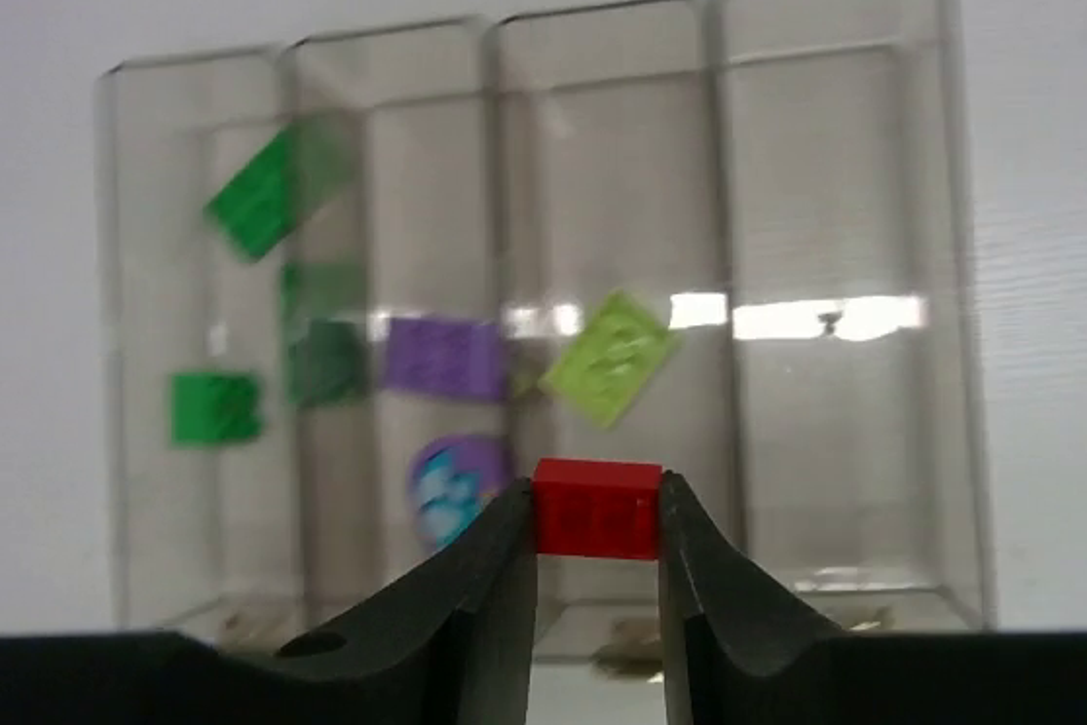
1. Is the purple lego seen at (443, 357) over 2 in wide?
No
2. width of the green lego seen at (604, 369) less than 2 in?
Yes
